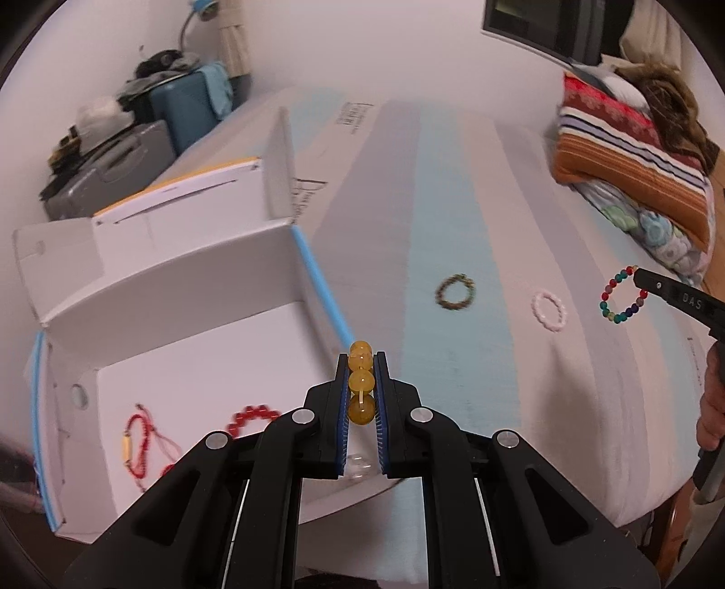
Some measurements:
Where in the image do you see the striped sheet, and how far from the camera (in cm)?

(453, 190), 56.0 cm

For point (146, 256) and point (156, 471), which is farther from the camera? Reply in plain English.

The farther one is point (146, 256).

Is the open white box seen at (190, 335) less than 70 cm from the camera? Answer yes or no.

yes

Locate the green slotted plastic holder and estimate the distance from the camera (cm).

I can't see the green slotted plastic holder here.

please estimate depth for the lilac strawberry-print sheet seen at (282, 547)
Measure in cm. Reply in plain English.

I don't see any lilac strawberry-print sheet in this image.

